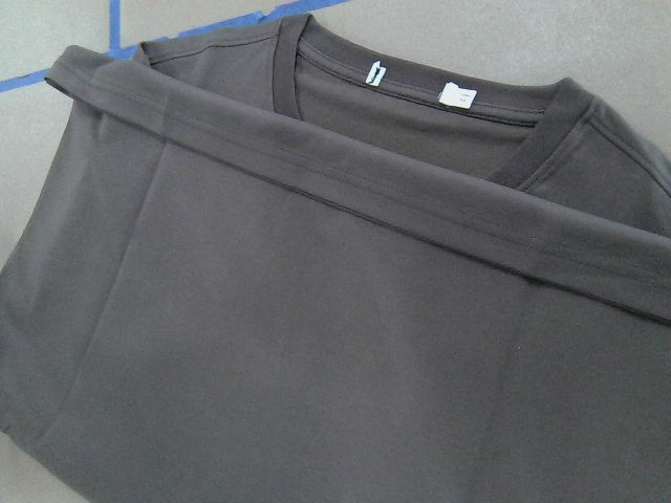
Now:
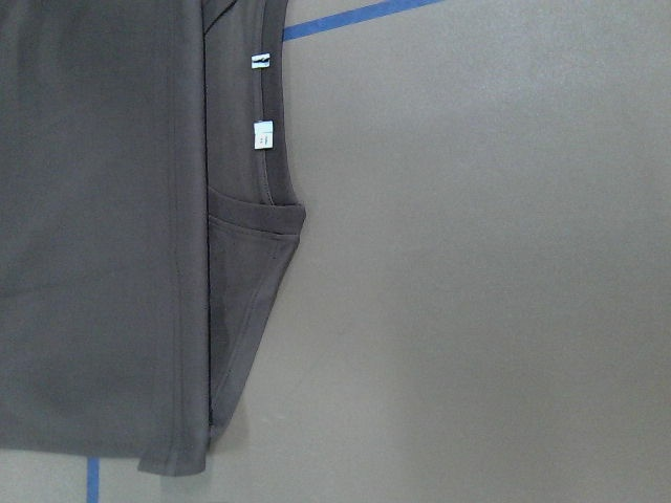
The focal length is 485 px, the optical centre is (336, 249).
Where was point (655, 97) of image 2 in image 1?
out of view
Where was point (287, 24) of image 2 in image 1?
out of view
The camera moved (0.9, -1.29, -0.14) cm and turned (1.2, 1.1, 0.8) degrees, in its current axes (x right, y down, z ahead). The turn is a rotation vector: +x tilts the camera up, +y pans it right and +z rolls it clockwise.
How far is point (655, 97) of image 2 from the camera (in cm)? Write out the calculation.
In image 1: out of view, so can't triangulate
Estimated depth ≈ 26.3 cm
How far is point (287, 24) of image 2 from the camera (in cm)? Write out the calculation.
In image 1: out of view, so can't triangulate
Estimated depth ≈ 33.4 cm
